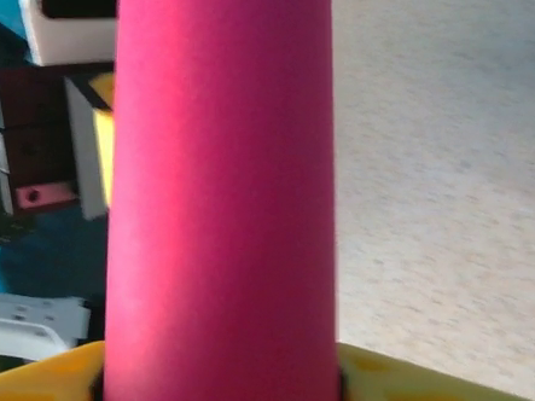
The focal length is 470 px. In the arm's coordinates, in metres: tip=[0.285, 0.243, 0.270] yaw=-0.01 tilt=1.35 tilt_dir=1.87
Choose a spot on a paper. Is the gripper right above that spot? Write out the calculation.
Paper: at (227, 135)
Spot straight below the gripper: right of the image
Error right in the image ≈ 0.039 m, after correcting for the viewing angle (in raw pixels, the point is left of the landing spot)
Error up in the image ≈ 0.013 m
Image right, in the arm's axes = (cos(yaw), sin(yaw)) = (cos(-0.01), sin(-0.01)) = (1.000, -0.010)
Image up, in the arm's axes = (-sin(yaw), cos(yaw)) = (0.010, 1.000)
Move = error right · image right + error up · image up = 0.039 · (1.000, -0.010) + 0.013 · (0.010, 1.000) = (0.039, 0.013) m
Target = tip + move = (0.285, 0.243) + (0.039, 0.013) = (0.324, 0.256) m
Distance to move = √(0.039² + 0.013²) = 0.041 m
Lined up (within 0.02 m)? 0.041 ≥ 0.02, so no
